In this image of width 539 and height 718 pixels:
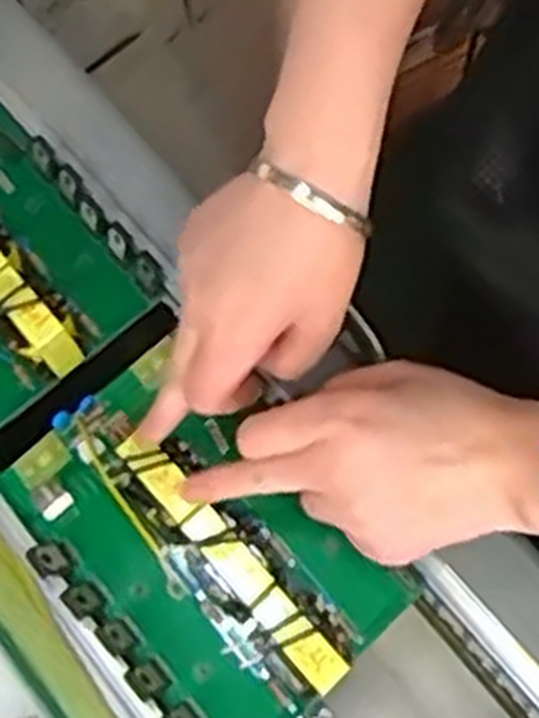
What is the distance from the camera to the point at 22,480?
1.749ft

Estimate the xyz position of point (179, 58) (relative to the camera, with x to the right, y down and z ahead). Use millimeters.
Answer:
(-76, -256, 870)

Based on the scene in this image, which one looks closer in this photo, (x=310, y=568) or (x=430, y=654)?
(x=310, y=568)

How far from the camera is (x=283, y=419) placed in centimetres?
42.8

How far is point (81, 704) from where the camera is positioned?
1.619ft

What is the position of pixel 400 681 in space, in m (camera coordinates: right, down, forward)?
(0.072, 0.170, 0.593)

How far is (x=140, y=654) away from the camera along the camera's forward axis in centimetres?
49.8

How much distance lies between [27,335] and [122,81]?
39.8cm

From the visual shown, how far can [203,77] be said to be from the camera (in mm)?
900

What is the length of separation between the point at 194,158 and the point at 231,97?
65mm

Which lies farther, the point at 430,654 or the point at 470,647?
the point at 430,654

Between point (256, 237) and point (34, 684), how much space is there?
225 millimetres

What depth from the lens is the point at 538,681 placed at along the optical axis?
0.484 meters

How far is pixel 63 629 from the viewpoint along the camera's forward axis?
0.499 metres

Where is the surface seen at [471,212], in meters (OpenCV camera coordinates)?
(0.091, -0.067, 0.464)

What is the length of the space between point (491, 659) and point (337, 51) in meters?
0.285

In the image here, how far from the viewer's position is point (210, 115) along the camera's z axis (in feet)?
3.057

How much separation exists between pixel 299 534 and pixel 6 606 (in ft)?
0.451

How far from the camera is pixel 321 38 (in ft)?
1.312
